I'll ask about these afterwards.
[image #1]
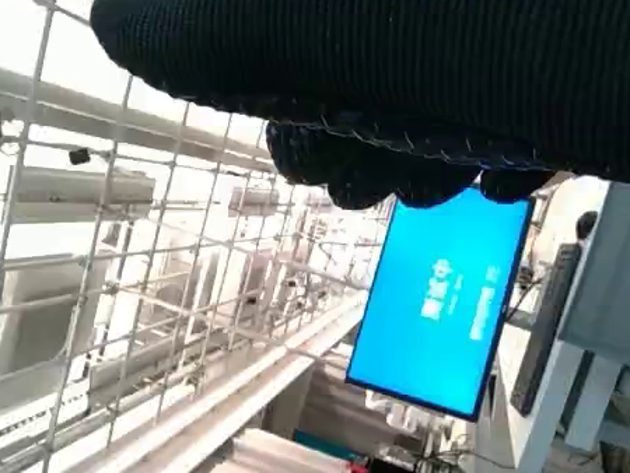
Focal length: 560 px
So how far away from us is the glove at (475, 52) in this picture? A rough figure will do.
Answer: 6 cm
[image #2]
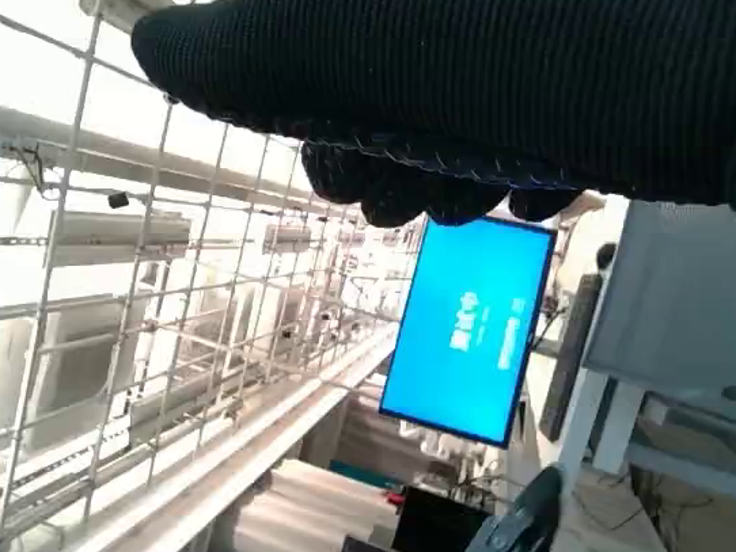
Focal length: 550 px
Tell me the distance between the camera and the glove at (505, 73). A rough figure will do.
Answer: 6 cm
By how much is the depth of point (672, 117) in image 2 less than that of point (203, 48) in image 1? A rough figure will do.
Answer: 2 cm
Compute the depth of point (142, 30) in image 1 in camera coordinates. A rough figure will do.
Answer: 8 cm
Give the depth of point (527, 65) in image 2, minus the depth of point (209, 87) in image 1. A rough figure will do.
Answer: -2 cm
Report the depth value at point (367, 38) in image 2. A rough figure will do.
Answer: 6 cm
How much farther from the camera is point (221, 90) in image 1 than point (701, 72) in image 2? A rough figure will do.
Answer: 3 cm
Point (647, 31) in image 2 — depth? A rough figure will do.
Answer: 5 cm
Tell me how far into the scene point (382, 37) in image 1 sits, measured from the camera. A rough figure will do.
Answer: 6 cm
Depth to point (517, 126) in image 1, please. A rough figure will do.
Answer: 6 cm
